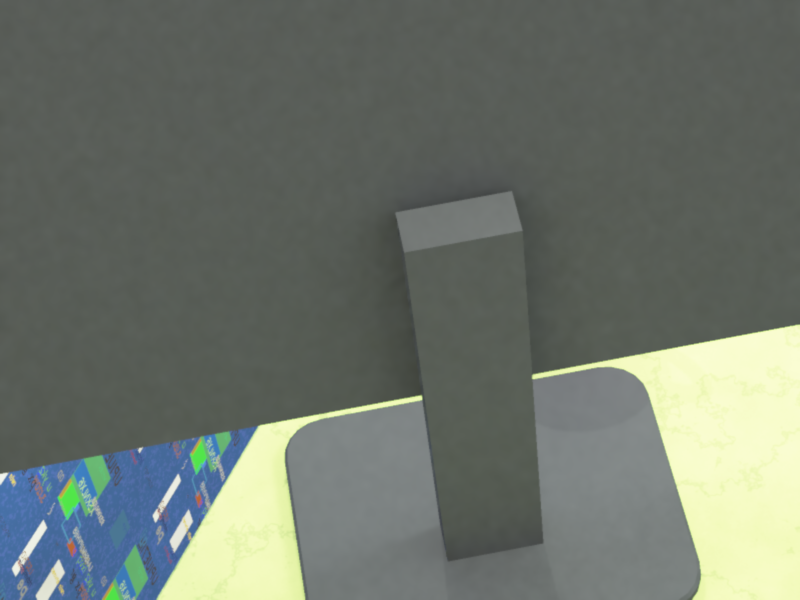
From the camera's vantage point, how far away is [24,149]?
83.5 centimetres

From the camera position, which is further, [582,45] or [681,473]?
[681,473]

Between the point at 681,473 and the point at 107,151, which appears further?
the point at 681,473

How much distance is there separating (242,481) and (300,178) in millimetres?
326

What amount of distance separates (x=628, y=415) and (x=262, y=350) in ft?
0.901

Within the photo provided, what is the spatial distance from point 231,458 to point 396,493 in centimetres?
67.7

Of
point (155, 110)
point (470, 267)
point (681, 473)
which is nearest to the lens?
point (155, 110)

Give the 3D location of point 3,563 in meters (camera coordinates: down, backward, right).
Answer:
(0.195, -1.440, -0.293)

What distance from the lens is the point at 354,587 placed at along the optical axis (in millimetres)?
1090

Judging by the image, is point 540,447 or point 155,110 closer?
point 155,110

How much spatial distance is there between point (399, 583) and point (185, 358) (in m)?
0.211

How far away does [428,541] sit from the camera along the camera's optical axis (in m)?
1.104

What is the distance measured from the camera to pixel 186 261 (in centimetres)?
90.7

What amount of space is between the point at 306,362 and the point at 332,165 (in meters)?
0.141

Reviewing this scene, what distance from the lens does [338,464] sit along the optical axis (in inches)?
45.01

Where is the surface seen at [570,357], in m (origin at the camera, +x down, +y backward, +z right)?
(0.030, -1.012, 0.089)

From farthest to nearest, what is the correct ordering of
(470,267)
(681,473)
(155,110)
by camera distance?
(681,473) → (470,267) → (155,110)

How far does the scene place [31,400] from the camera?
38.07 inches

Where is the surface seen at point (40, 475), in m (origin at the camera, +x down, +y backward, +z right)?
(0.131, -1.456, -0.269)

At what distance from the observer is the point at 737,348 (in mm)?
1182

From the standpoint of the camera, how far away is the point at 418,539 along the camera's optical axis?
1106 mm

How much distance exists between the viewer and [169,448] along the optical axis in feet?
5.428

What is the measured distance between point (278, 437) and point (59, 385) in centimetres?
23.4
